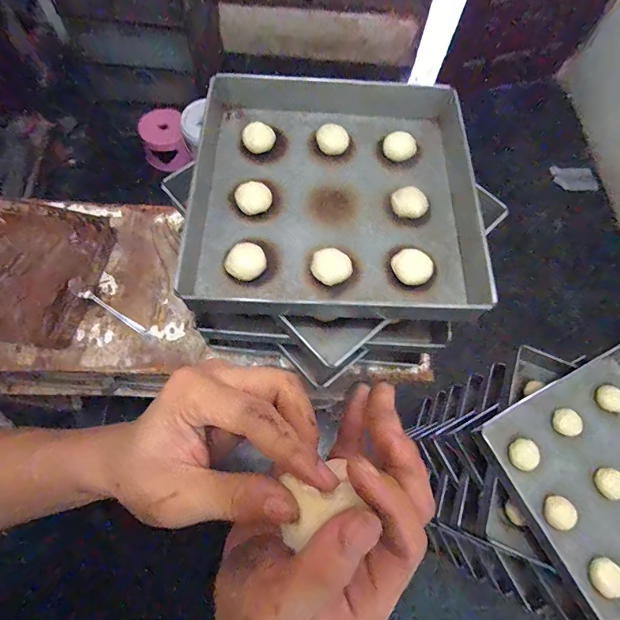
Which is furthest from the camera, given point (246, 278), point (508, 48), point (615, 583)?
point (508, 48)

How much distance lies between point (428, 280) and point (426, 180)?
0.205 m

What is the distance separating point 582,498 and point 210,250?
0.867m

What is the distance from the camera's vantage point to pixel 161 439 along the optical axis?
7.45 inches

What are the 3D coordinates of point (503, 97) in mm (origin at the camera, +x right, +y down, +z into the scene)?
(957, -1048, 1829)

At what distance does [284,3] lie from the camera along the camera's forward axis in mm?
1782

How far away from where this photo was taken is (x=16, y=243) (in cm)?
75.1

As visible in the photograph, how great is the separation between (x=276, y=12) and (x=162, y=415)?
86.39 inches

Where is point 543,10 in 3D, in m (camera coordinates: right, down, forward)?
(0.993, -1.275, 1.575)

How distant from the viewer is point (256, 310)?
512 millimetres

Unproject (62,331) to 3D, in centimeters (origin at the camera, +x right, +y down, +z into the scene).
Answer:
(-49.5, 4.2, 74.1)

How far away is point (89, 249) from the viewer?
0.787m

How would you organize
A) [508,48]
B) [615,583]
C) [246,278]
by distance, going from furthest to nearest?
[508,48]
[615,583]
[246,278]

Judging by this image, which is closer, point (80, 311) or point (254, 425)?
point (254, 425)

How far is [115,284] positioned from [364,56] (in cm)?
205.9

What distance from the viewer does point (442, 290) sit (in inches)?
20.89

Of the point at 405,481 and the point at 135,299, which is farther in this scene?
the point at 135,299

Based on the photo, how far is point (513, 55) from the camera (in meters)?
1.653

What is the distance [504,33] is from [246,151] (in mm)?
1612

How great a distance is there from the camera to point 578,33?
5.291 feet

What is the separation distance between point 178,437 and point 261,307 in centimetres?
32.7

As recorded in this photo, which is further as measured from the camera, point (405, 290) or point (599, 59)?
point (599, 59)

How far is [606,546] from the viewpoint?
27.96 inches
